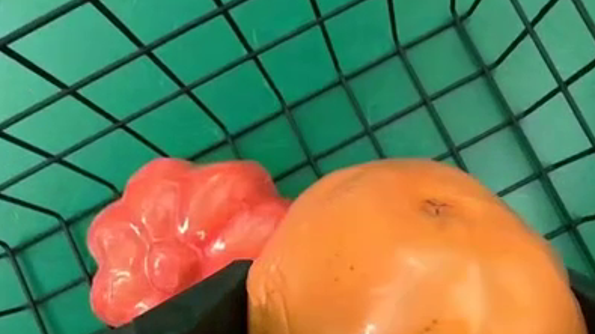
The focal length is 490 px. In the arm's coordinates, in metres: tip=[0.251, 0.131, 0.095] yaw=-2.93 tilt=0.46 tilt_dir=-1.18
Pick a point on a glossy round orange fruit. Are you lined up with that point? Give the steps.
Glossy round orange fruit: at (419, 315)
Where the gripper would land: (395, 281)
Gap right in the image ≈ 0.003 m
Gap up in the image ≈ -0.003 m
Image right, in the arm's axes = (cos(yaw), sin(yaw)) = (cos(-2.93), sin(-2.93)) = (-0.978, -0.210)
Image up, in the arm's axes = (-sin(yaw), cos(yaw)) = (0.210, -0.978)
Move = gap right · image right + gap up · image up = 0.003 · (-0.978, -0.210) + (-0.003) · (0.210, -0.978) = (-0.004, 0.002) m
Goal = tip + move = (0.251, 0.131) + (-0.004, 0.002) = (0.247, 0.133) m
Length of the move = √((-0.004)² + 0.002²) = 0.004 m
Lined up (within 0.02 m)? 0.004 < 0.02, so yes
